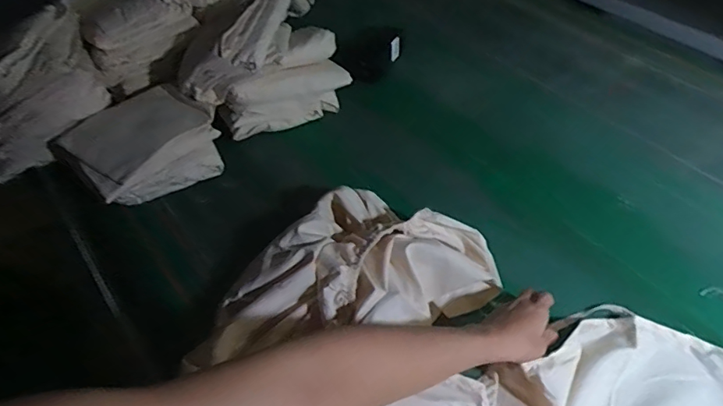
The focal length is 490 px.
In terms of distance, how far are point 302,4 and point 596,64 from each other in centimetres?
69.9

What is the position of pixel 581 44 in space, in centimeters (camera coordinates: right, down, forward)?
(52.9, -38.1, 117.3)

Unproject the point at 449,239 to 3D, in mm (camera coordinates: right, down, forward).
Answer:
(132, 55, 733)

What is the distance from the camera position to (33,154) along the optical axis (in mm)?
925

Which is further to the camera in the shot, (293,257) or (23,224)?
(23,224)

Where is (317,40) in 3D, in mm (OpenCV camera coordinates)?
(-86, -314, 953)

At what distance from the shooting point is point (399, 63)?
1.07 meters

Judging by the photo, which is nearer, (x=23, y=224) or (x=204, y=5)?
(x=204, y=5)

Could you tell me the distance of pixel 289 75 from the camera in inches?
36.32

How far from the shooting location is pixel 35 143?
3.041 ft

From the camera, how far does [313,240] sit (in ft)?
2.32

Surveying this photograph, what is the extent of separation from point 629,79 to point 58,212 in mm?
1457

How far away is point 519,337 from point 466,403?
97 millimetres

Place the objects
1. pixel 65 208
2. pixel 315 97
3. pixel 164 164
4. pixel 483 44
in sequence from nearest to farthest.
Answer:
1. pixel 164 164
2. pixel 315 97
3. pixel 483 44
4. pixel 65 208

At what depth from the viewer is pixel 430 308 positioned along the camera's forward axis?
678 mm

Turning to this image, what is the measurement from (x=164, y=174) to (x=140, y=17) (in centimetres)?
32.1

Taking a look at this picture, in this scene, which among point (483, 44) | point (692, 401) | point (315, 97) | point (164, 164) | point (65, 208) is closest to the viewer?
point (692, 401)

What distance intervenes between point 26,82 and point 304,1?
61.7 cm

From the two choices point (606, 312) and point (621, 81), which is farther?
point (621, 81)

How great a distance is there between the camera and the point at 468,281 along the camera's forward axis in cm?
68.3

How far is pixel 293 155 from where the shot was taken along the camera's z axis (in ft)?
3.14

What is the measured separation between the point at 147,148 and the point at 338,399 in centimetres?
62.6

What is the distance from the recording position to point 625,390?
24.50 inches
